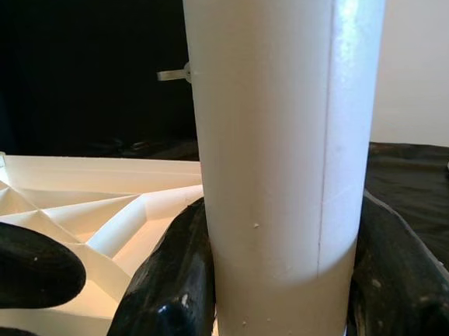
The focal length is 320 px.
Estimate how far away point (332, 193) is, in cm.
6.0
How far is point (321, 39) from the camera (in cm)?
5.3
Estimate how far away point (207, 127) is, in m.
0.063
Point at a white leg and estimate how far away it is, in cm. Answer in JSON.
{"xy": [280, 164], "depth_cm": 5.7}
